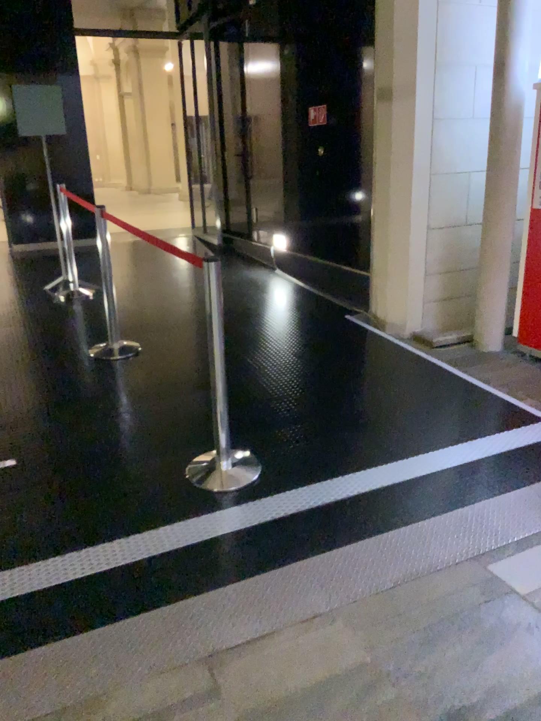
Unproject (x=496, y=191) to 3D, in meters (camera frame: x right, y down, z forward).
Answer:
(1.56, -1.11, 4.14)

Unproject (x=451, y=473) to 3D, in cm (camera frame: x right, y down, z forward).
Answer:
(84, 56, 280)

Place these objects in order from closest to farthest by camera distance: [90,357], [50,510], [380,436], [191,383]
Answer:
[50,510], [380,436], [191,383], [90,357]

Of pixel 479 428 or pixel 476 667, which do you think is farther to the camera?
pixel 479 428

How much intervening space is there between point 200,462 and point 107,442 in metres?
0.53

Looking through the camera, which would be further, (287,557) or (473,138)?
(473,138)

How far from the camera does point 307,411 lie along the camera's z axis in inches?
134

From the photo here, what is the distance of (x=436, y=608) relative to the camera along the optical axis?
2010 millimetres

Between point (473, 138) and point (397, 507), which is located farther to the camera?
point (473, 138)

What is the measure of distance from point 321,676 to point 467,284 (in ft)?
12.4

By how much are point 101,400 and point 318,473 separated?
1.43 m

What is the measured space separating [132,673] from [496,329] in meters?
3.50

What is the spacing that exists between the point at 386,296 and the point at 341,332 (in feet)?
1.74

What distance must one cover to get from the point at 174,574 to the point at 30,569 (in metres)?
0.52

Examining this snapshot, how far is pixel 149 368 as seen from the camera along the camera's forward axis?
387cm

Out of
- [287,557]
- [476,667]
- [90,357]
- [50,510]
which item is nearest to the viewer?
[476,667]

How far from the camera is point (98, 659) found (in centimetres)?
183

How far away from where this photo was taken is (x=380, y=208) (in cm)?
468

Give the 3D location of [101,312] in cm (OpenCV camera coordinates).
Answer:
(-114, -27, 410)

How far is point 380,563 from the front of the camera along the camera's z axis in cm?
223

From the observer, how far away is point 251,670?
179cm

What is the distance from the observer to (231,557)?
2.26 meters

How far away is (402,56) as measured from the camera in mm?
4238
